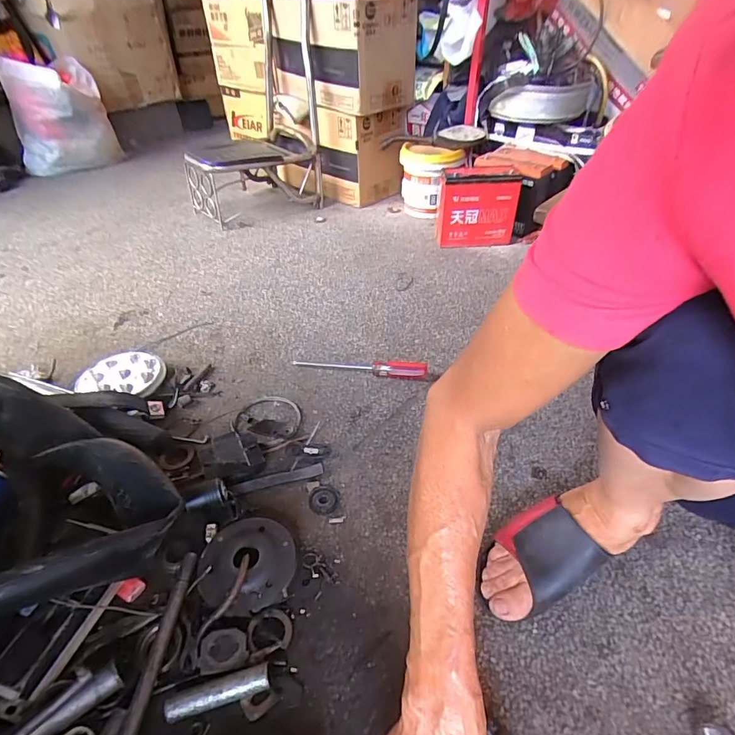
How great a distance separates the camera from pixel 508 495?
1.813 ft

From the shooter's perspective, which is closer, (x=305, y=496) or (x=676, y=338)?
(x=676, y=338)

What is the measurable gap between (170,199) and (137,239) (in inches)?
10.22

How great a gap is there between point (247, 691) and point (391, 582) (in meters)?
0.173

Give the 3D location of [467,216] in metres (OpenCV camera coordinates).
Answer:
(0.241, -0.362, 1.065)

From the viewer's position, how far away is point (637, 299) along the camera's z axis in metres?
0.180

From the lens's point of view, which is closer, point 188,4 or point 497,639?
point 497,639

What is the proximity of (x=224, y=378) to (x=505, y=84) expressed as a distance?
39.78 inches

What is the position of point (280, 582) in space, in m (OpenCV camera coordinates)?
(-0.092, 0.229, 0.451)

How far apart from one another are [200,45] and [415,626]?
1890mm

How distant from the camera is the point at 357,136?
46.09 inches

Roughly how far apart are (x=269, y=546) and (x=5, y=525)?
27.3cm

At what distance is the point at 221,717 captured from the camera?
0.378 m

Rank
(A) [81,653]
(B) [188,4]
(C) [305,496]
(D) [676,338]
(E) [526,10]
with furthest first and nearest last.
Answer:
(B) [188,4] → (E) [526,10] → (C) [305,496] → (A) [81,653] → (D) [676,338]

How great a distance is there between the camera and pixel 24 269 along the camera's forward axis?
3.407ft

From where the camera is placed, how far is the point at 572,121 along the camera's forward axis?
111.7 centimetres

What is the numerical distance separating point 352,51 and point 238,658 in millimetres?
1150

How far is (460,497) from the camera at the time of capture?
0.989 feet

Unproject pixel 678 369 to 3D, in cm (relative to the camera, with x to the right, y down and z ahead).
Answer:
(14.3, 0.1, 19.7)

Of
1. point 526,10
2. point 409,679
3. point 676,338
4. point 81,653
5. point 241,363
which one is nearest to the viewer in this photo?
point 676,338

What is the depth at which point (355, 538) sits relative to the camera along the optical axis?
513 mm

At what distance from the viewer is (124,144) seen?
5.643 feet

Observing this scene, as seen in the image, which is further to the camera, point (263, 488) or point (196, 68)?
point (196, 68)
